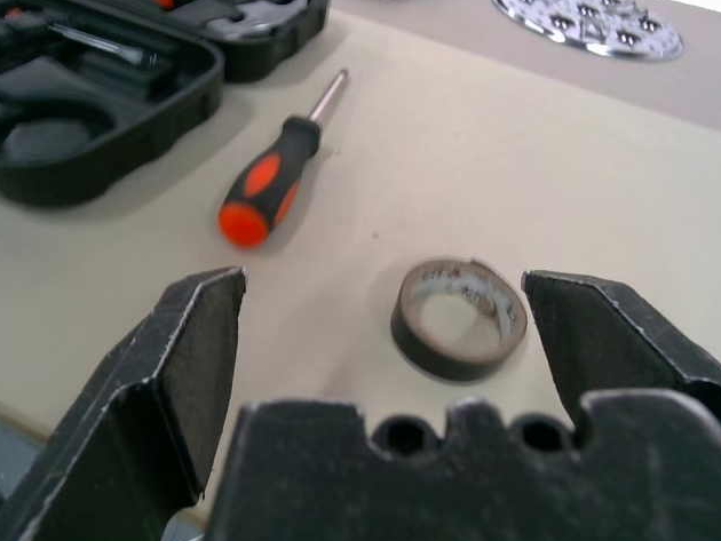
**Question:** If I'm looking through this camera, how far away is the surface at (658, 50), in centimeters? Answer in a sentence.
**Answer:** I'd estimate 47.7 centimetres.

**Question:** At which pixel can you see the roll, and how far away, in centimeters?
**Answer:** (460, 317), 19.2 centimetres

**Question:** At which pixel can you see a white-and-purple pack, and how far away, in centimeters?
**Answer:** This image doesn't seem to have a white-and-purple pack in it.

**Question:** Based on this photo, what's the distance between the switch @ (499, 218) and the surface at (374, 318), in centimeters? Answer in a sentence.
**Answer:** This photo doesn't show any switch.

